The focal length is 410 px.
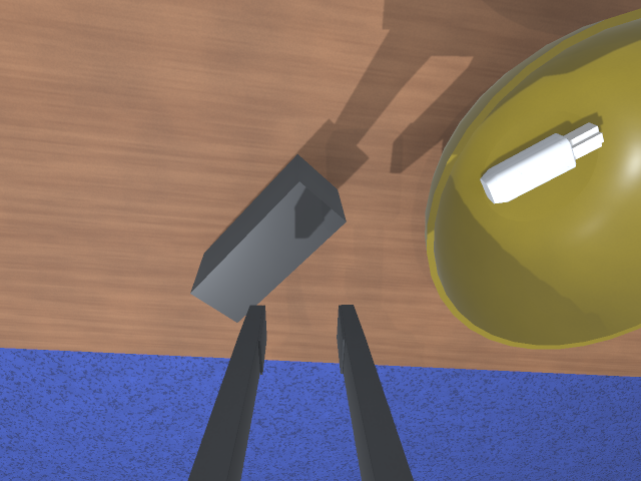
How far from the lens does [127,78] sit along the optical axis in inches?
7.21

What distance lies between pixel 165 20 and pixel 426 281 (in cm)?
19.5

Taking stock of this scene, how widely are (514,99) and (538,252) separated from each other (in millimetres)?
91

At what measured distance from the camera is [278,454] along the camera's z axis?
1.72m

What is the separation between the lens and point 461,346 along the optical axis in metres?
0.28

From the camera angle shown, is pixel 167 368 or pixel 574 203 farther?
pixel 167 368

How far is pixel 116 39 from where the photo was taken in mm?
175

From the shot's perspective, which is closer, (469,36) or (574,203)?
(469,36)

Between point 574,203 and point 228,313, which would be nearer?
point 228,313

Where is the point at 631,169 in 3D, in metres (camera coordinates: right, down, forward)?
(0.163, -0.037, 0.213)

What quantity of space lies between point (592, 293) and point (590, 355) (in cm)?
10.7

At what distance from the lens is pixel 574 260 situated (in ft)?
0.75

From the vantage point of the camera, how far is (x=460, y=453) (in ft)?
5.94

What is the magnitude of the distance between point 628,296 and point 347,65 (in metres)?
0.19

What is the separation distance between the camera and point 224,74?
0.608ft

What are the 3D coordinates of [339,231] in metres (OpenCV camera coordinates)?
(0.011, -0.005, 0.231)

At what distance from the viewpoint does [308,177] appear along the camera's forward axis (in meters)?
0.19
